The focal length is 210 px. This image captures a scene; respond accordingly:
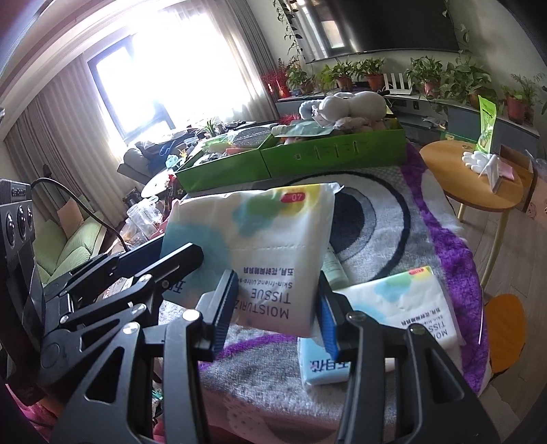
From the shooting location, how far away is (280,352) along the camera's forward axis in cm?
16.7

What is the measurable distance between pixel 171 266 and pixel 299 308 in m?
0.081

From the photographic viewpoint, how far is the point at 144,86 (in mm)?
1808

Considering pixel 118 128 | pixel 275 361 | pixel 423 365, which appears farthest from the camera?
pixel 118 128

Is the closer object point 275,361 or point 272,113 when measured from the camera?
point 275,361

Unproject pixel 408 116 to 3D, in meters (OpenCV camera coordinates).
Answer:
(1.039, -0.827, 1.238)

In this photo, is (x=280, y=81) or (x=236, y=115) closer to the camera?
(x=280, y=81)

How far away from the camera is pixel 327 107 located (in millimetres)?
311

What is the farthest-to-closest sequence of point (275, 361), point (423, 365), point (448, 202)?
point (448, 202) > point (275, 361) > point (423, 365)

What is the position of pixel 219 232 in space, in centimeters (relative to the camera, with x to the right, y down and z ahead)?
(-3.7, 0.7, 13.8)

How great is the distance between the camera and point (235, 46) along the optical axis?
6.554ft

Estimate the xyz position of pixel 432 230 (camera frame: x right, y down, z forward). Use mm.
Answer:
(187, 9, 198)

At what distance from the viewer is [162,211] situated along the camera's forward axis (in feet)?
2.947

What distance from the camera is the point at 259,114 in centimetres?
258.4

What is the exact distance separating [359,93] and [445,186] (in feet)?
1.030

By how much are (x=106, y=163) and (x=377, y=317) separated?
285.3cm

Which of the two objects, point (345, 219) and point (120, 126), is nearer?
point (345, 219)

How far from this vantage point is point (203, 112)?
234.5 cm

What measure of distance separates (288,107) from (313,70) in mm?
588

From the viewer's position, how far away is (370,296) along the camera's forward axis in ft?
0.527

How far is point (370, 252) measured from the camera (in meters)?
0.216

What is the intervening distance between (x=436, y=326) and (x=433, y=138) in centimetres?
146.6

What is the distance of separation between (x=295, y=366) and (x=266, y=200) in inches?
5.67
